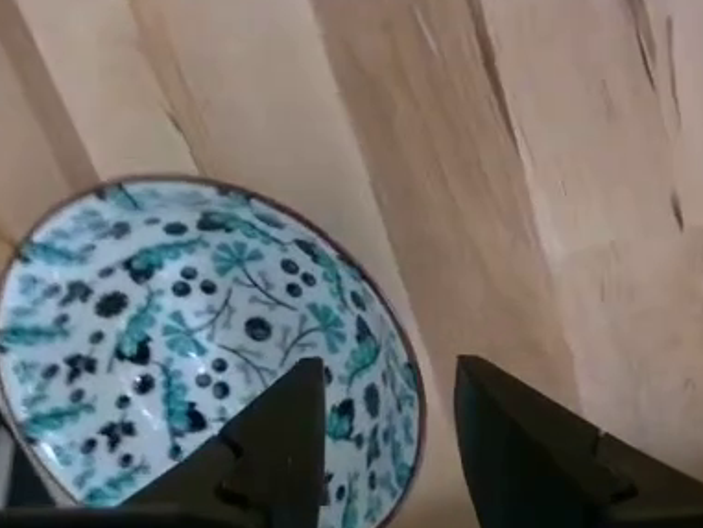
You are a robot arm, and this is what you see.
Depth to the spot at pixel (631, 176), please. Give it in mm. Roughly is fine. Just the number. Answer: 175
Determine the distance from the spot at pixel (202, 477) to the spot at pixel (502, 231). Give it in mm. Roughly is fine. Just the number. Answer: 146
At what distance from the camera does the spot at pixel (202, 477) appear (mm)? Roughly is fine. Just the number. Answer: 62
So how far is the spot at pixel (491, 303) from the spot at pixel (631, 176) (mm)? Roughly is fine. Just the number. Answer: 58
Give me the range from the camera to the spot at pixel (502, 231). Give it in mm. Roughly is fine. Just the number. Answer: 189
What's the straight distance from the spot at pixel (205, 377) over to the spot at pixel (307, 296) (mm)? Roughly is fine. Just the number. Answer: 55
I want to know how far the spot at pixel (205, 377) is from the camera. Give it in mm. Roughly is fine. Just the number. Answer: 221
